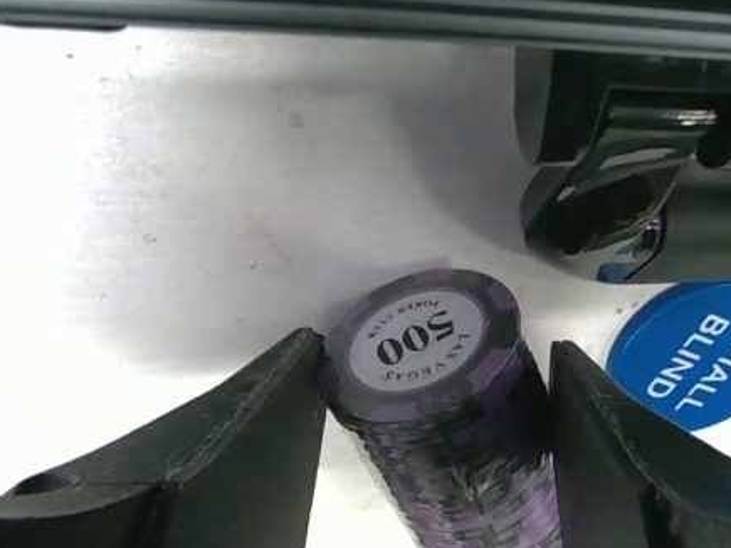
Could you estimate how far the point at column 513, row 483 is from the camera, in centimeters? 14
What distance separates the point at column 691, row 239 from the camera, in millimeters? 127
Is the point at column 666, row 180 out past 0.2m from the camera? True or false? false
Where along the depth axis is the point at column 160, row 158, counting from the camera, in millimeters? 133
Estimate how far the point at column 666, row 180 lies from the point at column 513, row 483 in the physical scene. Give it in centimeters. 6
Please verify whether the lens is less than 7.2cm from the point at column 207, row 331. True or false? false
